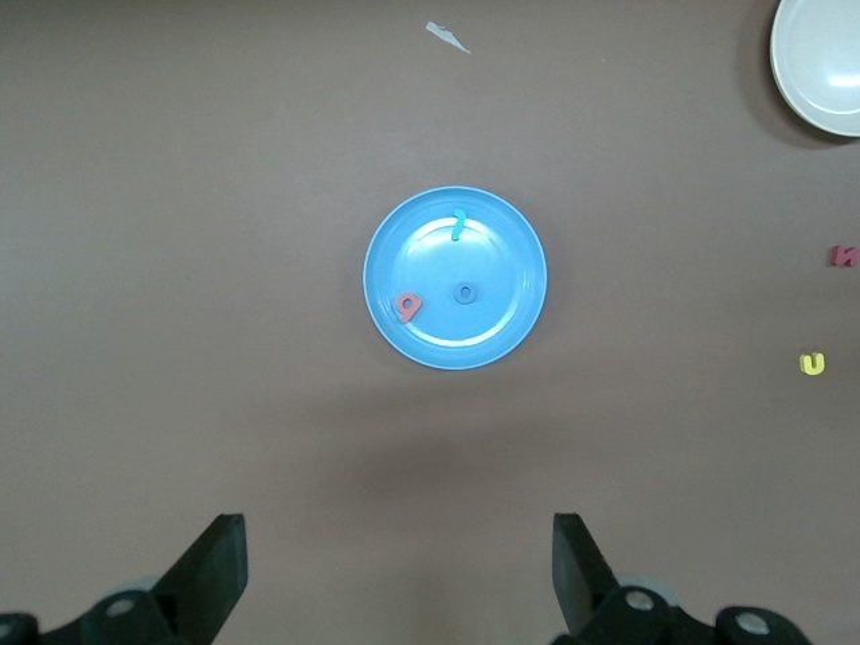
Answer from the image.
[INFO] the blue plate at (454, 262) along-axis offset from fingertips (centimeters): 42.4
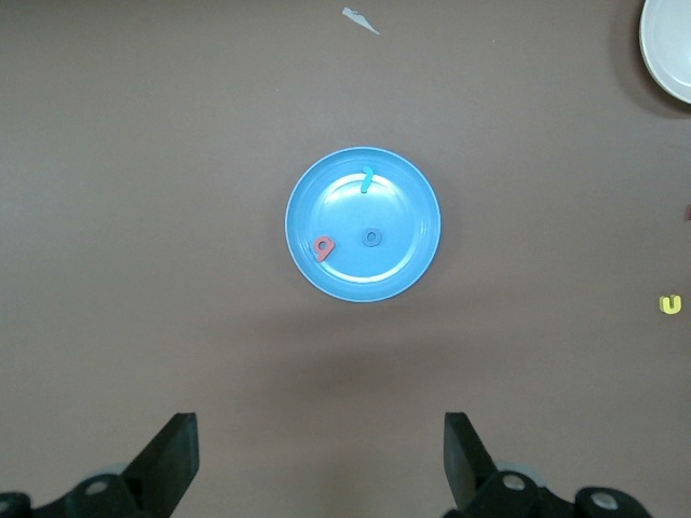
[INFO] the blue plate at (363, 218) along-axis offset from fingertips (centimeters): 39.5
